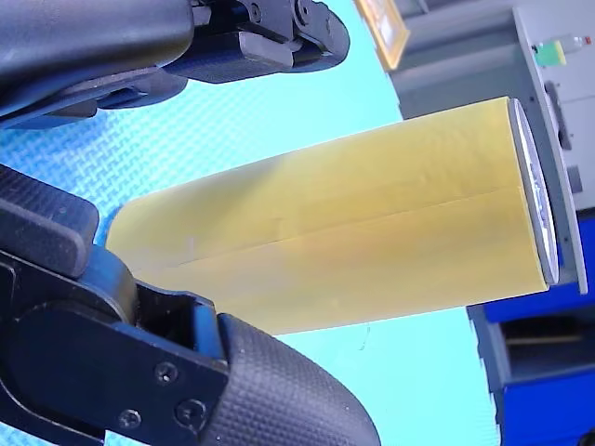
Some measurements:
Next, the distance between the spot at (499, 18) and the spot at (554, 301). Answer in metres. 1.383
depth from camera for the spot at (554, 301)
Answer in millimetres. 2677
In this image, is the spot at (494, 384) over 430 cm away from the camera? No
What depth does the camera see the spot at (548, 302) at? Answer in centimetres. 269.7
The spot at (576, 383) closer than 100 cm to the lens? No
